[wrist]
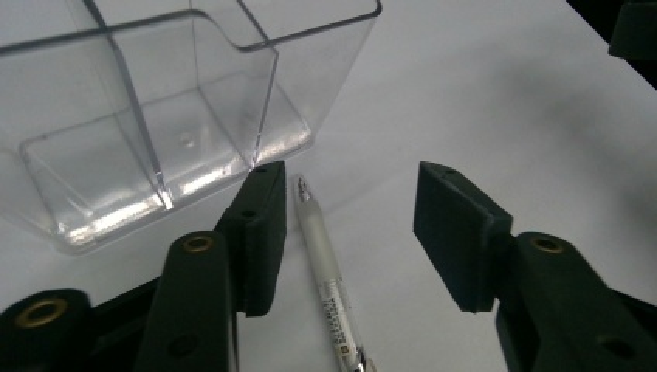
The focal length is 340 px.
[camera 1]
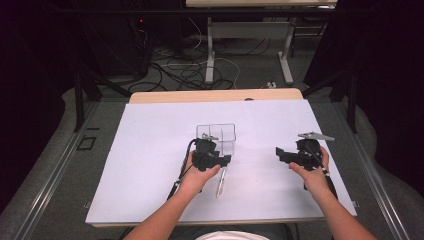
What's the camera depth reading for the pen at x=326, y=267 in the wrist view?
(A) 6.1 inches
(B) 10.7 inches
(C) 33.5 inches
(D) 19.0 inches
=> A
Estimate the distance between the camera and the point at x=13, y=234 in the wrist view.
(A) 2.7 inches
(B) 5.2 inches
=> B
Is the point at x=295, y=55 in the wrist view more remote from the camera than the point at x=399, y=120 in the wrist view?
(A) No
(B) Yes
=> A
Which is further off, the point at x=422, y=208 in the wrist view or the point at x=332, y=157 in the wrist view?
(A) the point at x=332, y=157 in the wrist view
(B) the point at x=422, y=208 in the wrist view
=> A
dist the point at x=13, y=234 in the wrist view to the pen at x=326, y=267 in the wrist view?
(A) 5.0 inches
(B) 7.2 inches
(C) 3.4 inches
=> A
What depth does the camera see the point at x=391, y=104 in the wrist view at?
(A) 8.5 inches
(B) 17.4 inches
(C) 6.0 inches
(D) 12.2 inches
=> A
